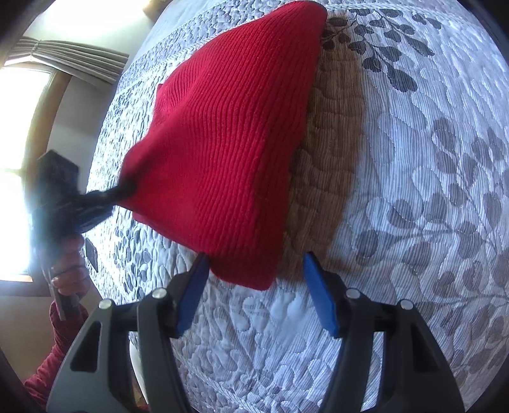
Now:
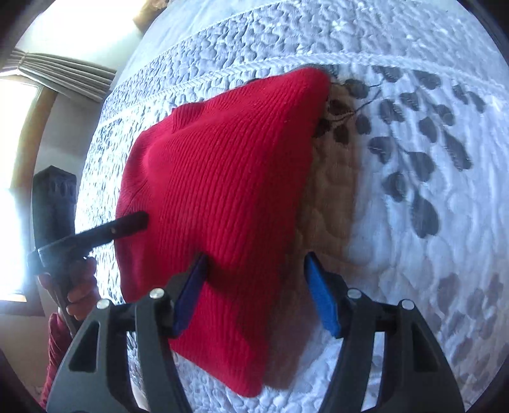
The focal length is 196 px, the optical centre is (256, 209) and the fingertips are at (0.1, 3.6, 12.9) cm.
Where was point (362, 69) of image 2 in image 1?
[342, 11]
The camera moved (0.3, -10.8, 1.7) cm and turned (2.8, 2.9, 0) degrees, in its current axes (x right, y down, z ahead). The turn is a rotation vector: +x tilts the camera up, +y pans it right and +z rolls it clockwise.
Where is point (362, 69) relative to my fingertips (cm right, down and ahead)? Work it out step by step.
Match in image 1: (342, 11)
Lens distortion: too large to triangulate
Estimated depth ~ 12.3 cm
Right of the camera ~ 9.6 cm
Down from the camera ~ -12.7 cm
From the fingertips = (right, down, depth) - fingertips = (9.6, -12.7, 12.3) - (0.1, 3.6, 12.9) = (9.5, -16.3, -0.6) cm
Between the fingers? no
